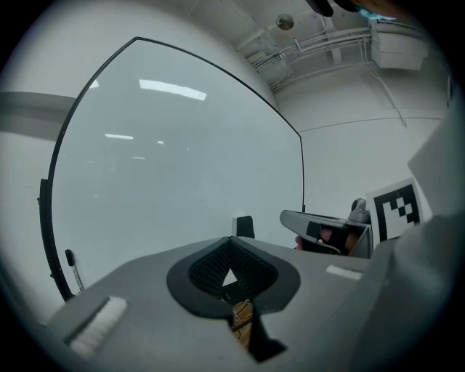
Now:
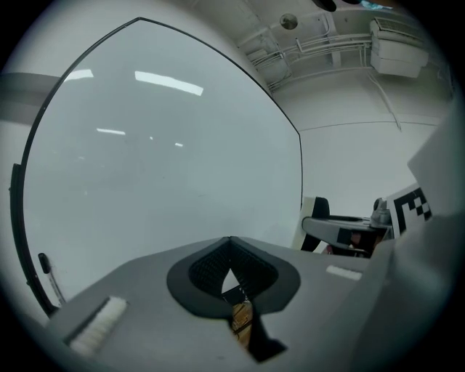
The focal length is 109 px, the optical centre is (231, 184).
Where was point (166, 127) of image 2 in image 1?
[171, 138]
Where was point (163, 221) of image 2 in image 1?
[168, 214]
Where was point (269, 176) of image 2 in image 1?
[264, 177]
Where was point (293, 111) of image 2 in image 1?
[294, 112]
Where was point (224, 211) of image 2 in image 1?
[220, 207]
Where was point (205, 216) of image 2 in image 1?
[204, 211]
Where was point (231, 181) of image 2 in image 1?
[226, 182]
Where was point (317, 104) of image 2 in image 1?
[319, 104]
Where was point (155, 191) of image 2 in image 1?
[163, 190]
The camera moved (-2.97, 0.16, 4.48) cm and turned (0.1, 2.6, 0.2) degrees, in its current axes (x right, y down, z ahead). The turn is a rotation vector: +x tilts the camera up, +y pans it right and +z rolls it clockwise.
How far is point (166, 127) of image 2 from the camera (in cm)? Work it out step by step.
In image 1: (171, 138)
Lens distortion: too large to triangulate
Estimated depth ≈ 18.9 cm
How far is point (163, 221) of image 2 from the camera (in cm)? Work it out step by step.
In image 1: (168, 214)
Lens distortion: too large to triangulate
Estimated depth ≈ 18.2 cm
